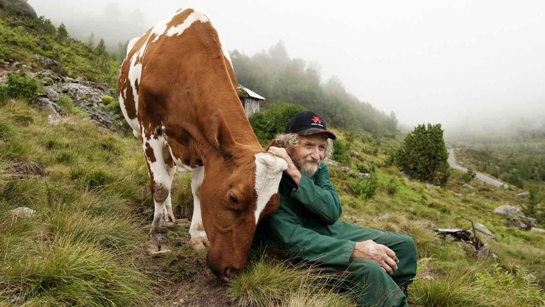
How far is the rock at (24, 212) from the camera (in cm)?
281.4
